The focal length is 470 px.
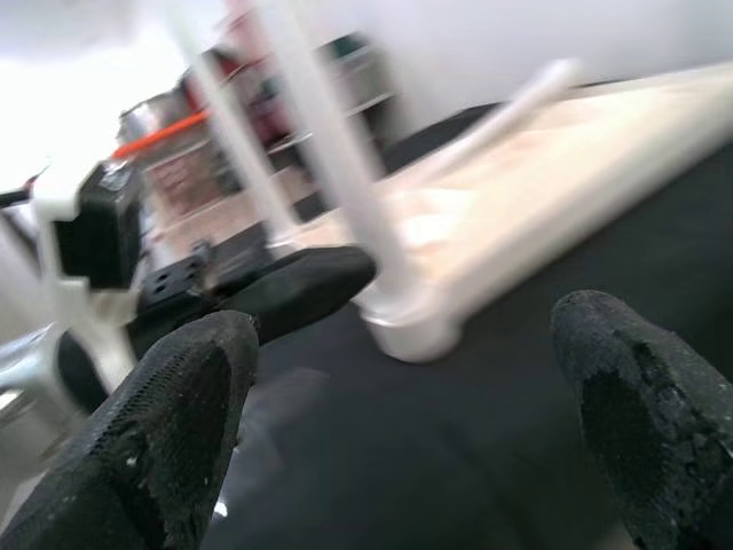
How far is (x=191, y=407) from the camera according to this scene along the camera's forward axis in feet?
0.230

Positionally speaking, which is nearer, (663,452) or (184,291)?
(663,452)

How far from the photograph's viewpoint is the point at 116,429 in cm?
6.1

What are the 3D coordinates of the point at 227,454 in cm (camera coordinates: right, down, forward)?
(-2.6, 3.4, 8.5)

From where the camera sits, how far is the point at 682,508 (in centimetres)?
6.4

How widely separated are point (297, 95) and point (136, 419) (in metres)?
0.290

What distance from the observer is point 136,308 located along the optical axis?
0.202 meters

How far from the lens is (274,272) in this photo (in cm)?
19.9

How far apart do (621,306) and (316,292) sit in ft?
0.427

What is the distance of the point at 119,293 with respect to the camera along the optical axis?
0.198 metres

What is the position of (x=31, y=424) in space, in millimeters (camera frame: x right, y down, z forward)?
(-146, 67, 201)

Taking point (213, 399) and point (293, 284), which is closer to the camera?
point (213, 399)

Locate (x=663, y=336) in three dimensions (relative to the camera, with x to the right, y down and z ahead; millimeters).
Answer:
(48, 11, 74)

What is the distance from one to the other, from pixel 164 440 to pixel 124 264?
14.6 centimetres

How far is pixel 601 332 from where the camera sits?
7.9 cm

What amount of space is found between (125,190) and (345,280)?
0.095 metres

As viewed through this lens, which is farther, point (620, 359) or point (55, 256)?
point (55, 256)

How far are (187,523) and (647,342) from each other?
0.076 meters

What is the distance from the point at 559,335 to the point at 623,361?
24 mm

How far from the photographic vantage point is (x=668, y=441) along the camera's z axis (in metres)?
0.065

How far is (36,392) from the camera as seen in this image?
19.9 cm
